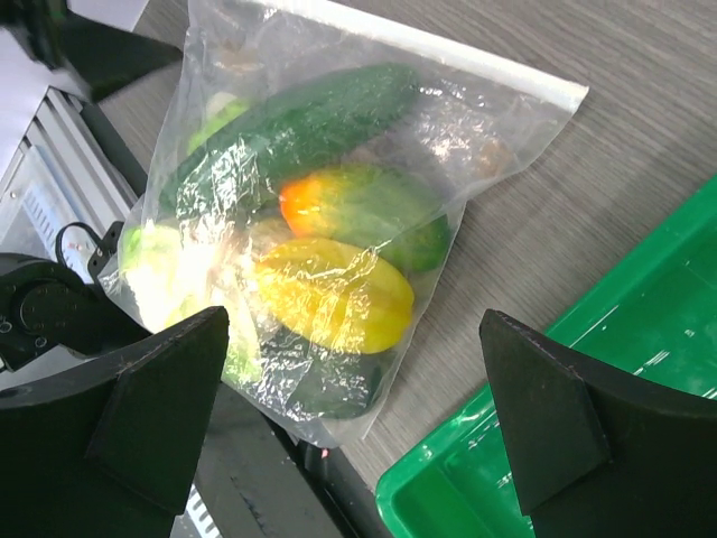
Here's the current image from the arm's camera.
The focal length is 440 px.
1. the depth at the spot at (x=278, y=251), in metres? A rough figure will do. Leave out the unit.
0.24
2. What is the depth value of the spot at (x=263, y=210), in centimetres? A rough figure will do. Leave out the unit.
25
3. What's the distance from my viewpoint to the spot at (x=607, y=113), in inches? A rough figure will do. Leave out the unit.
10
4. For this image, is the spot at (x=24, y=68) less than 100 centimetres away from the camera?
yes
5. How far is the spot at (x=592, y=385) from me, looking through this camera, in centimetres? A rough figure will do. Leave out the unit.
8
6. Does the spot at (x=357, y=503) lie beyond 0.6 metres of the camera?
no
